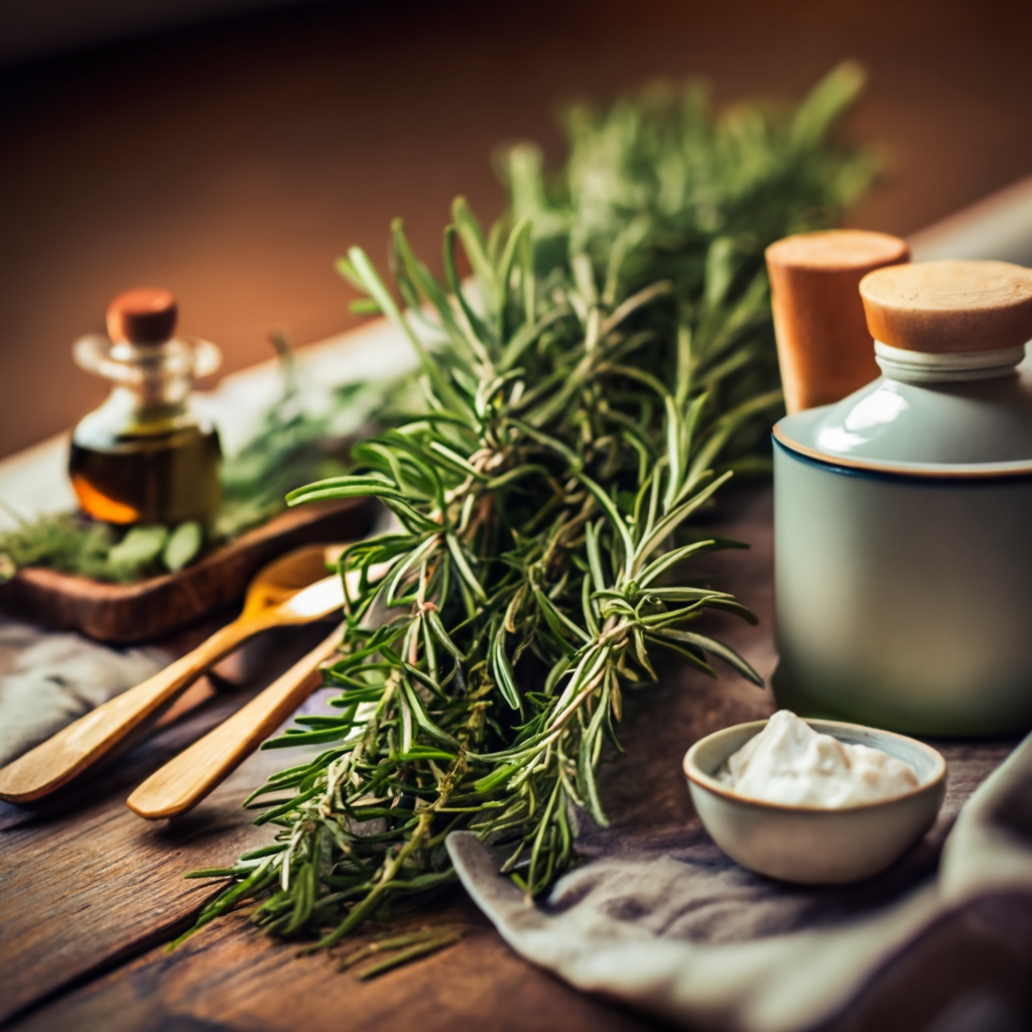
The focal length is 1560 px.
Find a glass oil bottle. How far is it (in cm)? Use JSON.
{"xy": [146, 420], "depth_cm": 56.7}
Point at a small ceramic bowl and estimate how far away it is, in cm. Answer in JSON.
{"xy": [810, 825], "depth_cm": 38.6}
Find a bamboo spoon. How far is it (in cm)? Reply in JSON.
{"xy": [229, 742], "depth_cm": 46.1}
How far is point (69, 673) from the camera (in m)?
0.520
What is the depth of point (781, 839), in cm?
39.0
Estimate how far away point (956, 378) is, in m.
0.431
